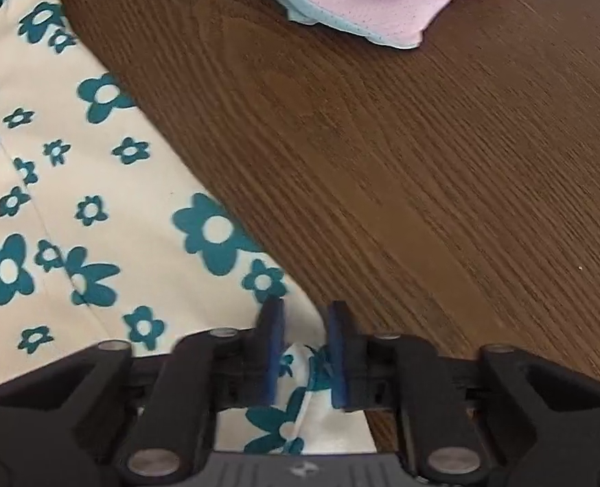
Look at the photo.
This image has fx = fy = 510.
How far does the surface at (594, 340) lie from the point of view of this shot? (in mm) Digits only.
171

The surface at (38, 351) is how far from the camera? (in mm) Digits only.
161

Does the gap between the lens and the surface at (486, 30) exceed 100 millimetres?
Yep.

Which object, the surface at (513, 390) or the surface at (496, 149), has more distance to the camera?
surface at (496, 149)

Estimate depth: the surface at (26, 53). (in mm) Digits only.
208

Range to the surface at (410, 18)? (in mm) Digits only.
214

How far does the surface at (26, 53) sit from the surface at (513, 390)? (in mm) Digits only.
240

